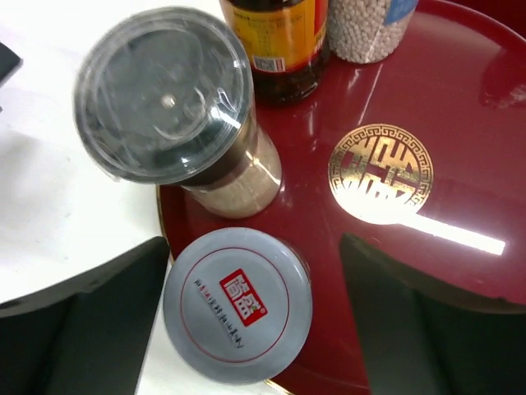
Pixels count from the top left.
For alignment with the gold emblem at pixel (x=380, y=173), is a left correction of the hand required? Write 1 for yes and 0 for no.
0
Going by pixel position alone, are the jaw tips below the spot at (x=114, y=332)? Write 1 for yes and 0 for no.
0
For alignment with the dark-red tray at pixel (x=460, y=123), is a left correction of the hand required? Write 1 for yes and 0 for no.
0
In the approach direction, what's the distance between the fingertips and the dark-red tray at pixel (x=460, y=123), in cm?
roughly 10.1 cm
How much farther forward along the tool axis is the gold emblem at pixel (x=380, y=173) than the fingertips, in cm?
roughly 7.5 cm
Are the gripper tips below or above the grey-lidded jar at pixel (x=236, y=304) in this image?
above
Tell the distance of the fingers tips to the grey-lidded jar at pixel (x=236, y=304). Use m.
roughly 0.038 m
